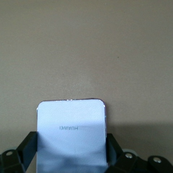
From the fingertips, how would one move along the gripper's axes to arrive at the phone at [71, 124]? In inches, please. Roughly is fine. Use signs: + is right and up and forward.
[0, 1, -1]
